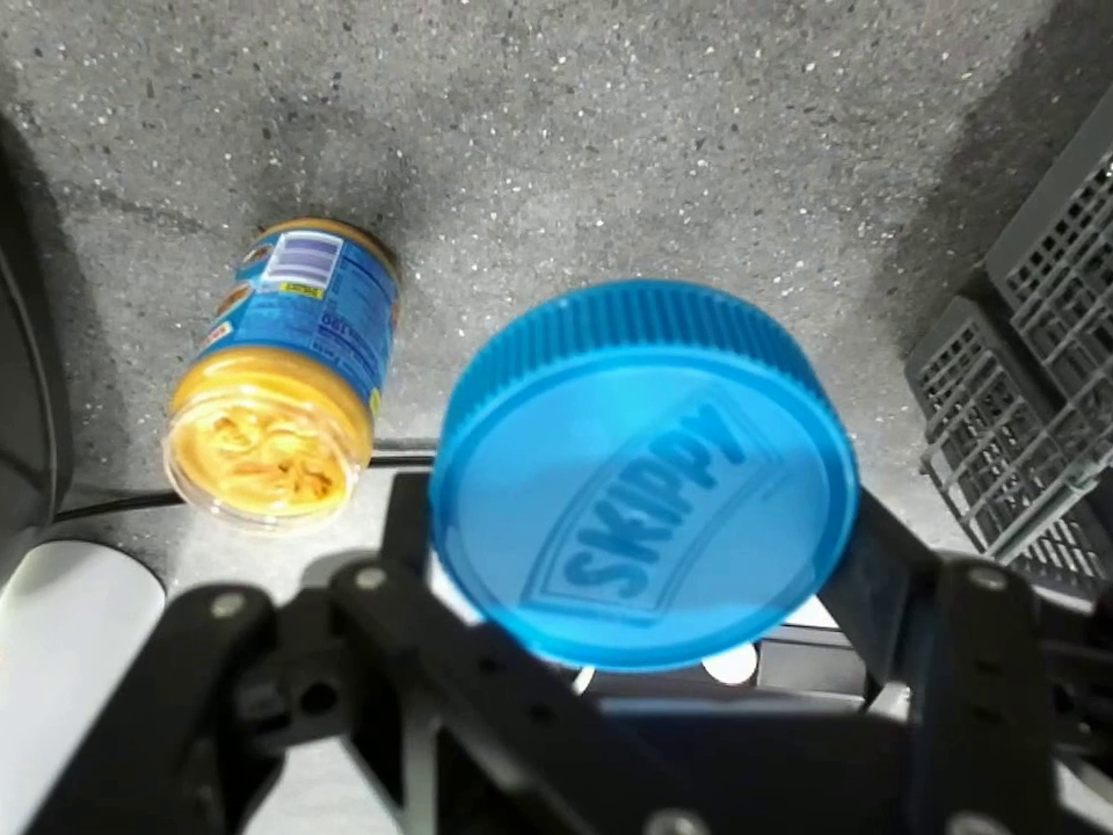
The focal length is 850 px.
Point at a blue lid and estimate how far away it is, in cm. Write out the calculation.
Pixel: (645, 477)
Endpoints: (452, 577), (816, 381)
Span in the image = √((816 − 452)² + (577 − 381)²) = 413 px
Real span ≈ 7.0 cm
Distance = focal length × real span / span in the image = 850 × 7.0 / 413 = 14.4 cm
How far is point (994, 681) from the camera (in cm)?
9.1
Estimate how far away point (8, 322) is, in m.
0.36
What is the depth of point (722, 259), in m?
0.37
